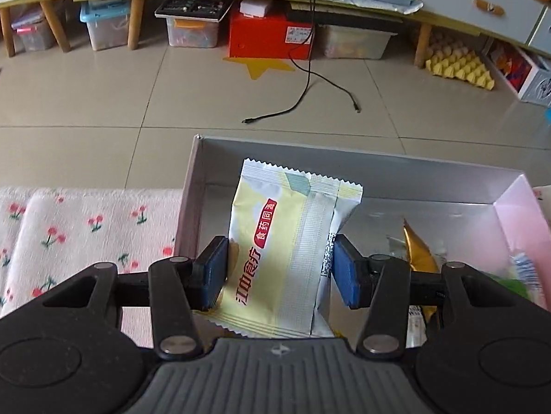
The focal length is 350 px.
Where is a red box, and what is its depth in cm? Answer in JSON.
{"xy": [270, 34], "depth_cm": 86.1}
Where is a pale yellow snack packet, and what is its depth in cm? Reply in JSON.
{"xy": [282, 247], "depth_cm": 13.6}
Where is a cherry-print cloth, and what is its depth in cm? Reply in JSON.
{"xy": [51, 233], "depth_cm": 18.2}
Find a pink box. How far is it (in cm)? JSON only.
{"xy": [527, 215], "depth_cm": 21.5}
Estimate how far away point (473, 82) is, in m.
1.015
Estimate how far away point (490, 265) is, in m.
0.216
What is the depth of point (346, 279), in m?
0.112
